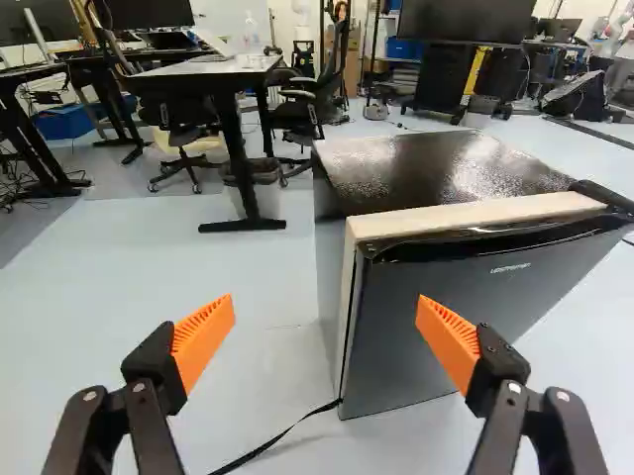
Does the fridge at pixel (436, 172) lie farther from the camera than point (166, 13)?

no

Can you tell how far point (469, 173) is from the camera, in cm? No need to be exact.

I'd say 45 centimetres.

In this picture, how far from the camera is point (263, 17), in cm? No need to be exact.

The depth is 351 centimetres.

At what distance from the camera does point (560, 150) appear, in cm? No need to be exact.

I'd estimate 273 centimetres.

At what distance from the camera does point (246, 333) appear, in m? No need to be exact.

1.03 metres or so.

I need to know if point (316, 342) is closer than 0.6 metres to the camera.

no

